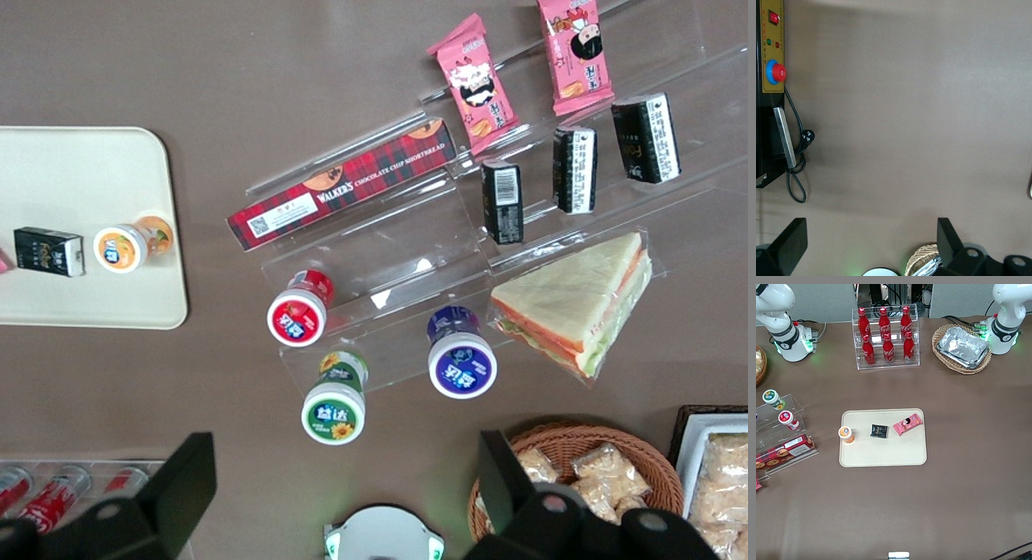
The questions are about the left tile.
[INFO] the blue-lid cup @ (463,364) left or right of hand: right
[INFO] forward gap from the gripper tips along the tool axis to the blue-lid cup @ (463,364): 0.207 meters
